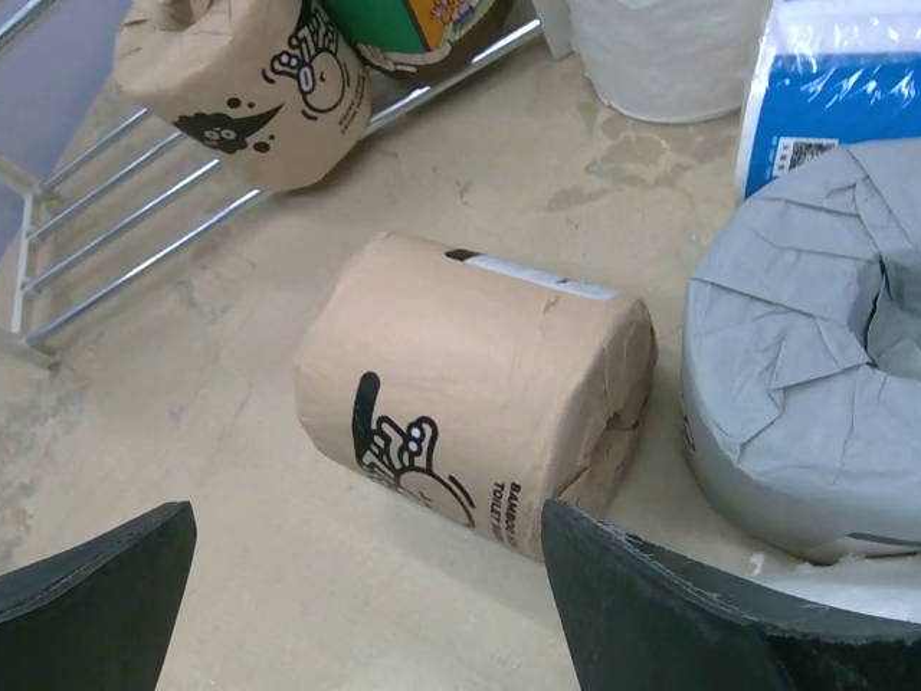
Q1. Which way, right or left in the image, would the printed tan paper towel roll at (477, 359) be shoved if the tan-wrapped roll at (241, 68) were pushed straight into it?
A1. right

Q2. Suppose the tan-wrapped roll at (241, 68) gets packed so it sits right over the printed tan paper towel roll at (477, 359). In the photo, does the tan-wrapped roll at (241, 68) move left or right?
A2. right

Q3. Viewing this photo on a small screen that starts at the top and scrolls down, which of the tan-wrapped roll at (241, 68) or the printed tan paper towel roll at (477, 359) comes into view first?
A3. the tan-wrapped roll

Q4. When handing tools across in bottom-to-top image order, which of the tan-wrapped roll at (241, 68) or the printed tan paper towel roll at (477, 359) passes over last?
A4. the tan-wrapped roll

